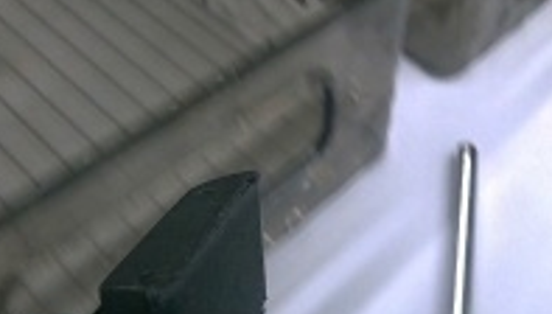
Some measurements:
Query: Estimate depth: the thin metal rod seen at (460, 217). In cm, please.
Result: 18.9 centimeters
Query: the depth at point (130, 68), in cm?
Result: 23.5 centimeters
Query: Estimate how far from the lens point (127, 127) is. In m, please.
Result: 0.218 meters
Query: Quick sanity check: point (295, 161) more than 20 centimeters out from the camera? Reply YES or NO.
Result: NO
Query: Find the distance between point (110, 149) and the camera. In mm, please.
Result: 113 millimeters
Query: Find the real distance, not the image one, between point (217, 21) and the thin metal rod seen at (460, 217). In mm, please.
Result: 123 millimeters
